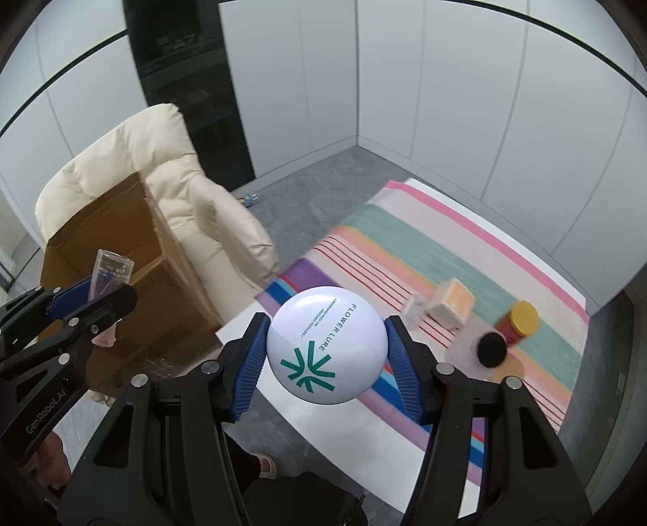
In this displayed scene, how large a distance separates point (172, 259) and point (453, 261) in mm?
440

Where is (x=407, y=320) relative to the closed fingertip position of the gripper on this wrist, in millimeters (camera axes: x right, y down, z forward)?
(118, 58, 208)

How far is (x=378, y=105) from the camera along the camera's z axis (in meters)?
1.217

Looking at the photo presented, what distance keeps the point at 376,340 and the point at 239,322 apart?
308mm

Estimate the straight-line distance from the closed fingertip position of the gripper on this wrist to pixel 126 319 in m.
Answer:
0.250

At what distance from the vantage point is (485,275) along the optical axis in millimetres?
384

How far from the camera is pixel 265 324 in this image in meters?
0.109

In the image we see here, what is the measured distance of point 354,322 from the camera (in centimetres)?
10.6

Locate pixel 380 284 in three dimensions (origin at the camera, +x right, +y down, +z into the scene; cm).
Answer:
(8.9, 4.7, 39.0)

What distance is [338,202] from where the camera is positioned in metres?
1.194

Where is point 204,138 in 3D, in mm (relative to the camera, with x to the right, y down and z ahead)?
(-527, -513, 916)

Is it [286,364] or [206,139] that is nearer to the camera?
[286,364]

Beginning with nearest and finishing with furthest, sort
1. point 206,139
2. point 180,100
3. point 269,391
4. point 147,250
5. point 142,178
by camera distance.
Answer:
point 269,391 → point 142,178 → point 147,250 → point 180,100 → point 206,139

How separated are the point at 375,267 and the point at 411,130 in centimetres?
108.3

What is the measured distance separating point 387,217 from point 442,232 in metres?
0.115

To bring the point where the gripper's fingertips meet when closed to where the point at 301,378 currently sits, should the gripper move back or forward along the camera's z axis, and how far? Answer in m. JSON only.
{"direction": "back", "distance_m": 0.031}

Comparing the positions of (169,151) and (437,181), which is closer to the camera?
(169,151)

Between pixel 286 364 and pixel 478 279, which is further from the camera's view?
pixel 478 279

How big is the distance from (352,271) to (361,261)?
25 millimetres

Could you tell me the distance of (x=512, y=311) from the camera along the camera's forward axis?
277 mm

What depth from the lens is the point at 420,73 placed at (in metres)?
0.887

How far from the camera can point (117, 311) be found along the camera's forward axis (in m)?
0.104

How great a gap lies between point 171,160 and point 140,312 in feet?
1.462

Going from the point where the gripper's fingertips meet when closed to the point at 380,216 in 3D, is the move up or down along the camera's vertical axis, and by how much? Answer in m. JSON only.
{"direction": "up", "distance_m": 0.113}

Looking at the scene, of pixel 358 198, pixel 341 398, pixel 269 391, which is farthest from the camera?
pixel 358 198

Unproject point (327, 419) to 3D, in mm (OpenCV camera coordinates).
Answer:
(4, 211, 269)

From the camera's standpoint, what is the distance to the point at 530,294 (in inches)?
13.73
